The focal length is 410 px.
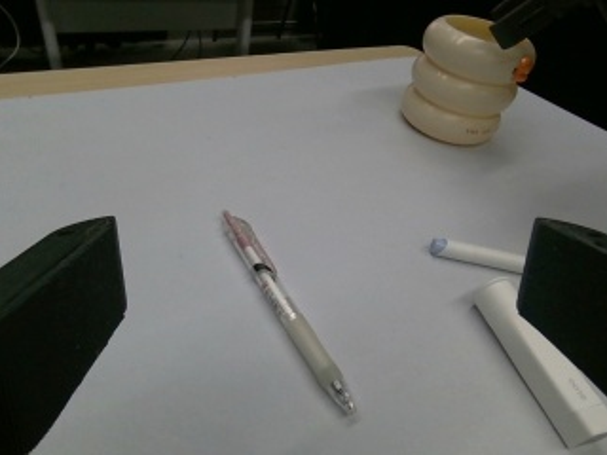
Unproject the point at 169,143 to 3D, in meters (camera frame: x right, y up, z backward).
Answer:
(-0.110, 0.069, -0.336)

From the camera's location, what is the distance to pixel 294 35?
2.416m

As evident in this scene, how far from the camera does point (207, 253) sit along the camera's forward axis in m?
0.255

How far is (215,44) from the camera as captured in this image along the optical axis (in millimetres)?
2053

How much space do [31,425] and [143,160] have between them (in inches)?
10.97

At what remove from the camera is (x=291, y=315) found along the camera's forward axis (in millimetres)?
222

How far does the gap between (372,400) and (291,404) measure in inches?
1.62

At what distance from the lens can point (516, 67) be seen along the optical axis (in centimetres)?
36.5

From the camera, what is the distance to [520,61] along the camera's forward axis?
0.364m

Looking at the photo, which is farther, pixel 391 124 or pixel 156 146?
pixel 391 124

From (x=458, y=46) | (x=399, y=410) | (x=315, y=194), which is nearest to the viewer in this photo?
(x=399, y=410)

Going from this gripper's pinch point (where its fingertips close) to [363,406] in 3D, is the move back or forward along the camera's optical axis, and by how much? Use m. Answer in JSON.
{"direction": "forward", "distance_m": 0.089}

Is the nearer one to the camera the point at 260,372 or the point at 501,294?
the point at 260,372

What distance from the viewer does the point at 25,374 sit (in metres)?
0.057

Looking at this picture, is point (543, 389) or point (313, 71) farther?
point (313, 71)

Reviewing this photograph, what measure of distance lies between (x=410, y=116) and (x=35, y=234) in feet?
1.145

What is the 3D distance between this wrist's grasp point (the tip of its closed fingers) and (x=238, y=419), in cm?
11.8

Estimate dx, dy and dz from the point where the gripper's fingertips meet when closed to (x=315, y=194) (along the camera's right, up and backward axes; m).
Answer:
(0.002, 0.028, -0.209)

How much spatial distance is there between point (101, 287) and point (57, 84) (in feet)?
1.382

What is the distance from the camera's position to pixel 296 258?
0.871ft

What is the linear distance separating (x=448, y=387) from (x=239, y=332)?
0.113m

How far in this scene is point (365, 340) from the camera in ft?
0.750

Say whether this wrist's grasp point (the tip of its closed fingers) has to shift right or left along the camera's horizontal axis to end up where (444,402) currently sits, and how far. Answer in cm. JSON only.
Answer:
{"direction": "right", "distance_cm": 6.4}

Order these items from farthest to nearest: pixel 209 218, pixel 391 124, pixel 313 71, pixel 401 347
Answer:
pixel 313 71 > pixel 391 124 > pixel 209 218 > pixel 401 347

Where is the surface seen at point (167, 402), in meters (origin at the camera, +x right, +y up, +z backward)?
(-0.061, -0.079, -0.184)

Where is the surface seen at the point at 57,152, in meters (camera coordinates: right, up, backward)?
(-0.183, 0.056, -0.301)

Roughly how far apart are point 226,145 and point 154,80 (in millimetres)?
167
